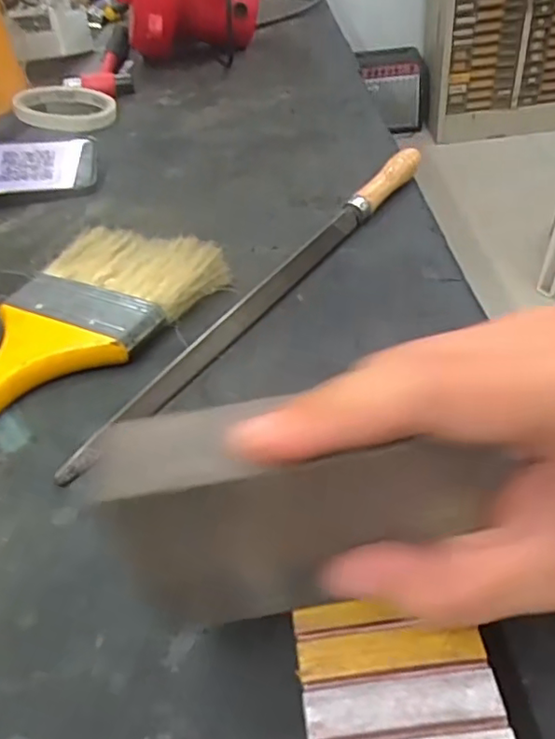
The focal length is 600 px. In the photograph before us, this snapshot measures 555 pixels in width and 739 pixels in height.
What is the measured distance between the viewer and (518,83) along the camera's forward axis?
2261mm

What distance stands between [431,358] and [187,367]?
0.652 feet

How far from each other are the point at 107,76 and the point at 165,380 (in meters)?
0.535

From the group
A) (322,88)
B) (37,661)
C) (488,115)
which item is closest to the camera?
(37,661)

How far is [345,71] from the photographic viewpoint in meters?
0.673

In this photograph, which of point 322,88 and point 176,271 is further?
point 322,88

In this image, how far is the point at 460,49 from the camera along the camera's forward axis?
218.8 centimetres

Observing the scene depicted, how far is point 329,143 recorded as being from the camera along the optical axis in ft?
1.788

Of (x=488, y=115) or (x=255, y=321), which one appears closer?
(x=255, y=321)

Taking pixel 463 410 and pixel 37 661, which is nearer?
pixel 463 410

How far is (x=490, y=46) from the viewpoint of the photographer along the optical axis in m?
2.197

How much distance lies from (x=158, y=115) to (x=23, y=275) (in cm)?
32.6

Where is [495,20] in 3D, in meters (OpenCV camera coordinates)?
(0.775, -1.242, 2.139)

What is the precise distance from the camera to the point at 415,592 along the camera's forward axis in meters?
0.162

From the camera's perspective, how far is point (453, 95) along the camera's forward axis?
2295 millimetres

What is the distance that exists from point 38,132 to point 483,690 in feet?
2.076

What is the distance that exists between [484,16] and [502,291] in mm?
1128

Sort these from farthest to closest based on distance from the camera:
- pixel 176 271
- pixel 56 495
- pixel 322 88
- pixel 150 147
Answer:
pixel 322 88, pixel 150 147, pixel 176 271, pixel 56 495

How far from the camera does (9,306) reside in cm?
35.8

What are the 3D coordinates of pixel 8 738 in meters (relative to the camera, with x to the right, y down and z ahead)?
(-0.088, 0.121, 0.196)

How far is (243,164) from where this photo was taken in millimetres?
523

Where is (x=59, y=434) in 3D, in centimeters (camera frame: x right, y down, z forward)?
(-10.7, 3.2, 29.4)

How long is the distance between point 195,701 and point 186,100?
630 mm
